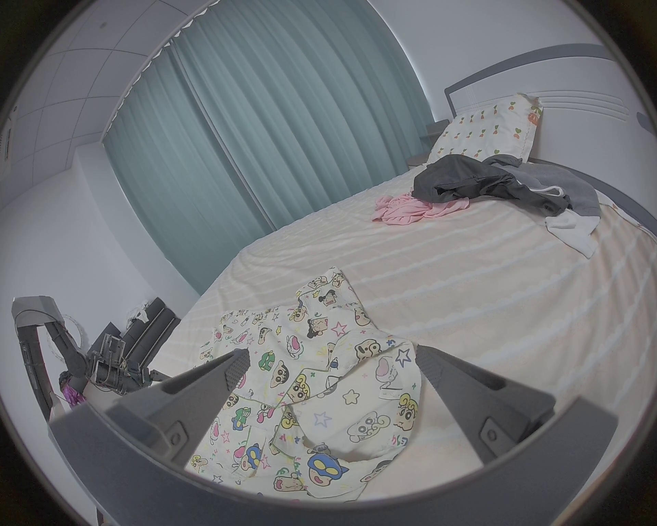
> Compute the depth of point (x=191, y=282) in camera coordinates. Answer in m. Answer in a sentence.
It's 2.115 meters away.
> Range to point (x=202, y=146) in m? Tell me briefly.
1.210 meters, roughly.
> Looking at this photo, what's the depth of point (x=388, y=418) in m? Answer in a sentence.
Its depth is about 0.168 meters.
